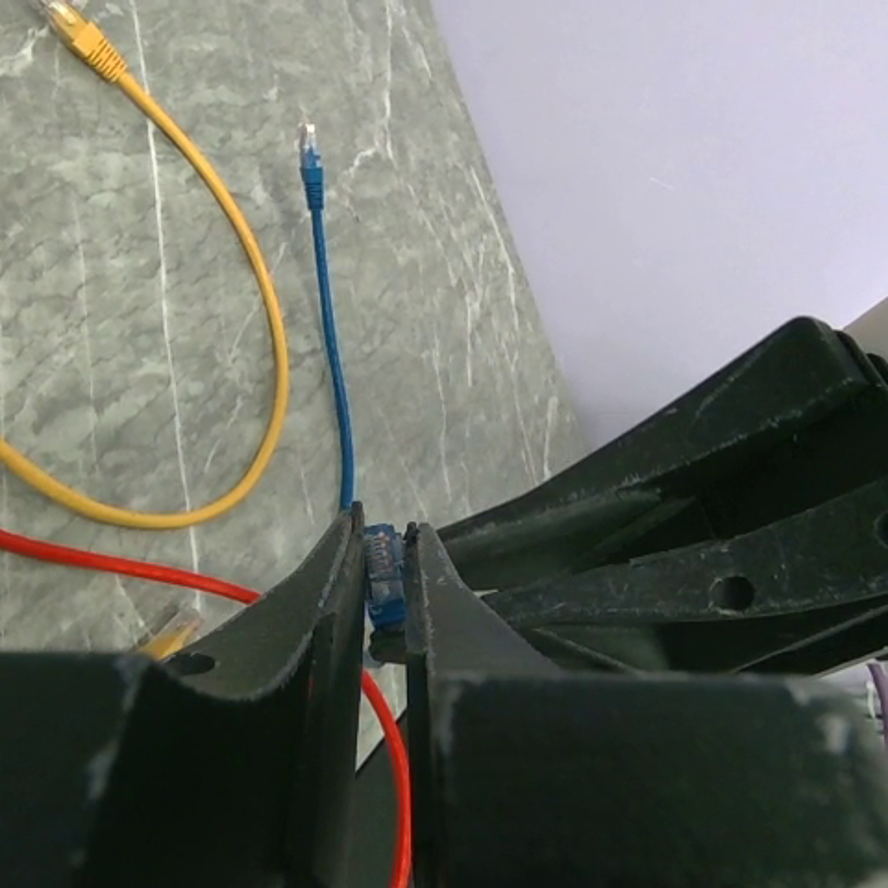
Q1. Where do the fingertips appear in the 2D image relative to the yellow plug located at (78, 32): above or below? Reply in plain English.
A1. The fingertips appear below the yellow plug located at (78, 32) in the 2D image.

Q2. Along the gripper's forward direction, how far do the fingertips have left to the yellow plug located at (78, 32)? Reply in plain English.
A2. Looks like 25.3 cm.

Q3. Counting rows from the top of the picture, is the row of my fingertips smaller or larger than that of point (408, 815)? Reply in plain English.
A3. The row number is smaller for the fingertips.

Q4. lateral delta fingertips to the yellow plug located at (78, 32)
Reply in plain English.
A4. Something like 14.5 cm to the left.

